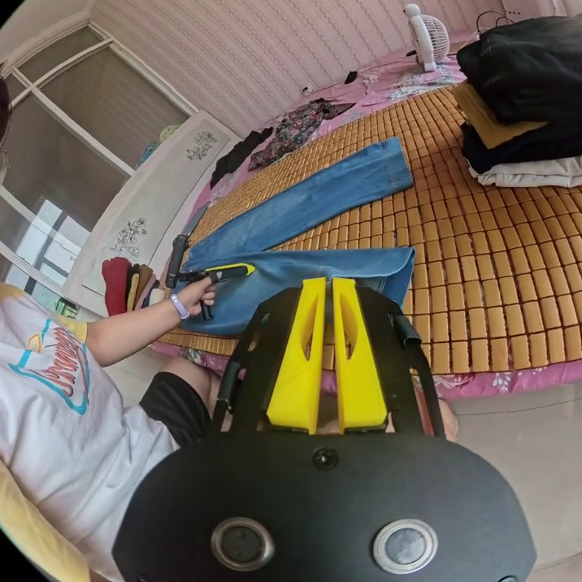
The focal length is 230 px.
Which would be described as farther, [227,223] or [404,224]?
[227,223]

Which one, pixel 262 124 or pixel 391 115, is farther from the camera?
pixel 262 124

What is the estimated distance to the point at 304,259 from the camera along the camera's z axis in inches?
17.94

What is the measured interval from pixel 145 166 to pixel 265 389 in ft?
6.399

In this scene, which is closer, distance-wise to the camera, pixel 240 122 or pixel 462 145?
pixel 462 145

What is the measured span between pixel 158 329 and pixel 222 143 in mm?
1981

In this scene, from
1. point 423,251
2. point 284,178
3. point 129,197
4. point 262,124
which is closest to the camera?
point 423,251

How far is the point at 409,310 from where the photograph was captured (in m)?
0.287

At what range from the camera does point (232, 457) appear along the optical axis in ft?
0.155

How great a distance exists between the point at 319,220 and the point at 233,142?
1978mm

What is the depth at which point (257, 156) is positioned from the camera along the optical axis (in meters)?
1.098

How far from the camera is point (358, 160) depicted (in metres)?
0.527

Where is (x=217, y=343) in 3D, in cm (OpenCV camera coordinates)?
(-19.3, 13.5, 57.5)

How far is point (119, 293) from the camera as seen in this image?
3.065ft

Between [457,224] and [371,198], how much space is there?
193mm

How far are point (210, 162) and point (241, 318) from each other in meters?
1.755

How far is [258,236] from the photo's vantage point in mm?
685

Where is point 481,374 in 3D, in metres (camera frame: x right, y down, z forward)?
(0.224, 0.106, 0.202)

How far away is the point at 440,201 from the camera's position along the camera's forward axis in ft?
1.033

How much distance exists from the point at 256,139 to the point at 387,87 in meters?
1.054

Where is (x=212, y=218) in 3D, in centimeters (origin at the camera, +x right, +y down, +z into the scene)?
(-43.4, -38.6, 117.2)

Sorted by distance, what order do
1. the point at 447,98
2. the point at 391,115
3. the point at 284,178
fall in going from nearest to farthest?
the point at 447,98
the point at 391,115
the point at 284,178

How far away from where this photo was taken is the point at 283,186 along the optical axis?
0.761m
